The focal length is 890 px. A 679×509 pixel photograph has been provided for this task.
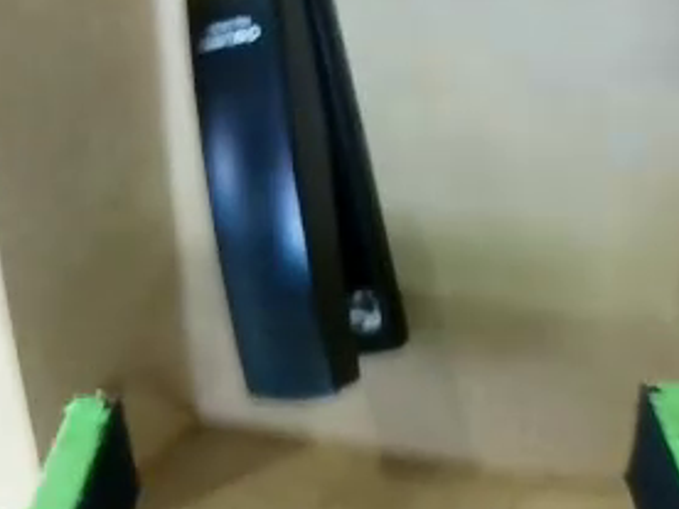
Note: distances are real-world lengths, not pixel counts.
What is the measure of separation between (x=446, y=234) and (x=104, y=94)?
0.106 m

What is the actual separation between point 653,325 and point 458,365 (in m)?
0.061

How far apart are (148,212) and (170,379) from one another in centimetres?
6.0

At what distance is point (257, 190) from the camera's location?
22.4cm

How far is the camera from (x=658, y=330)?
247mm

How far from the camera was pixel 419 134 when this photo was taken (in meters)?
0.250

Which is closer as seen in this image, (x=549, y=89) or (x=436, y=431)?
(x=549, y=89)

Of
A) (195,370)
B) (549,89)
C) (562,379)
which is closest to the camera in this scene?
(549,89)

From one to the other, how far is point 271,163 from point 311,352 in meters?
0.050

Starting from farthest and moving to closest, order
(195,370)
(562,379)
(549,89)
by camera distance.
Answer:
1. (195,370)
2. (562,379)
3. (549,89)

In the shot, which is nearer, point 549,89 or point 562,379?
point 549,89

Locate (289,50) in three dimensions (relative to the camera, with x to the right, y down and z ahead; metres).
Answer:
(-0.013, -0.051, 0.220)

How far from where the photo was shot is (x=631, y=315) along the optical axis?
24.9cm

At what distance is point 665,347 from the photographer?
0.816 ft

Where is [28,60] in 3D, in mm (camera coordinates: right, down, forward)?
(-79, -48, 214)

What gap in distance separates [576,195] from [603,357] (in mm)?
51

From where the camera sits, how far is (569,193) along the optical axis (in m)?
0.242

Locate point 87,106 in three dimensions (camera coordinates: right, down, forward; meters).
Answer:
(-0.070, -0.040, 0.239)

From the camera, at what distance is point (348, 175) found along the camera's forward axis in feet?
0.826

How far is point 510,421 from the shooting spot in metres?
0.275

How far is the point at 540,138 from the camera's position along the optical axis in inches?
9.42

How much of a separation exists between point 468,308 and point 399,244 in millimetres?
28
